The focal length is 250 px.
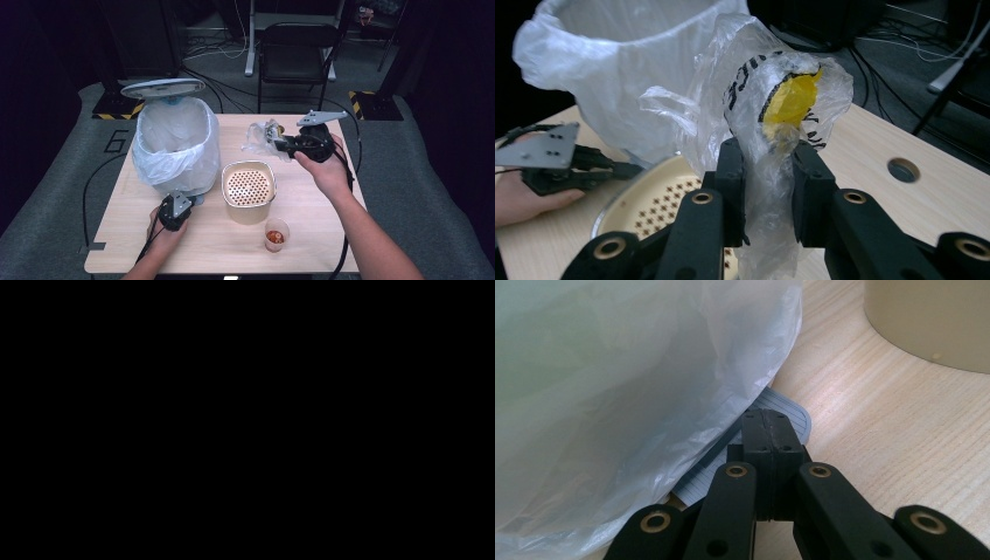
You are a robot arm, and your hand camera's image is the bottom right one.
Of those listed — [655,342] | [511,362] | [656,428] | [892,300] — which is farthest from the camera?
[892,300]

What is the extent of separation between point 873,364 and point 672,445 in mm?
120

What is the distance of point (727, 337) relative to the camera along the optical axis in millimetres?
85

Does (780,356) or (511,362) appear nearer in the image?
(511,362)

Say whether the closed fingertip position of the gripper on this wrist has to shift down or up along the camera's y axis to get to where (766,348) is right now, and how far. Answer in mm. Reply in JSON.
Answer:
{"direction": "up", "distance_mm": 36}

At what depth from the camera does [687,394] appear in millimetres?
83

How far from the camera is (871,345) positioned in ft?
0.494

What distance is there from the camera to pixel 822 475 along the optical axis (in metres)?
0.065

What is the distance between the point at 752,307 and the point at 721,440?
2.03 inches

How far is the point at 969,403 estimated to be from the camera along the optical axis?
11.6cm

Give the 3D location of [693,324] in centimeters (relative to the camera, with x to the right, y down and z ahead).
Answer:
(-1.3, -2.6, 6.8)

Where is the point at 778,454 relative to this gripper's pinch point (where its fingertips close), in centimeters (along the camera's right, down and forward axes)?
(0.0, 0.2, -4.2)

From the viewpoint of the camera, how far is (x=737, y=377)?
0.096m

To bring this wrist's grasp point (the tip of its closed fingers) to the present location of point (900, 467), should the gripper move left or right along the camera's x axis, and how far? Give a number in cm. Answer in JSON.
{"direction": "right", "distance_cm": 5.8}

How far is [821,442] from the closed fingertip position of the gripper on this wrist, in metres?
0.030

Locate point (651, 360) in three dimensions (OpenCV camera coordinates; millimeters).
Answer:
(-23, -15, 62)

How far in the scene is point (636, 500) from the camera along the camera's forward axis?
0.275ft

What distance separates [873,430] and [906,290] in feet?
0.231

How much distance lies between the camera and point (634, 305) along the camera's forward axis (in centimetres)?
4.9

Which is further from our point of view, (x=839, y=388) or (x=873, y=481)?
(x=839, y=388)

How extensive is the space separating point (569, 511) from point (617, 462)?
0.018 meters

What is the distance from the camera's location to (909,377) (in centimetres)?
13.1

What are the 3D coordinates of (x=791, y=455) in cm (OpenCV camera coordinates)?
(1.4, 1.0, 7.2)

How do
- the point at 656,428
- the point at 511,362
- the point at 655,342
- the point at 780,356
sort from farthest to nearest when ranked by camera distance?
the point at 780,356 → the point at 656,428 → the point at 655,342 → the point at 511,362

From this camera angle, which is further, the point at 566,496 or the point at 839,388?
the point at 839,388

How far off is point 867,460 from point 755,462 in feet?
0.216

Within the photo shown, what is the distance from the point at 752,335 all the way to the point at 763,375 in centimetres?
1.6
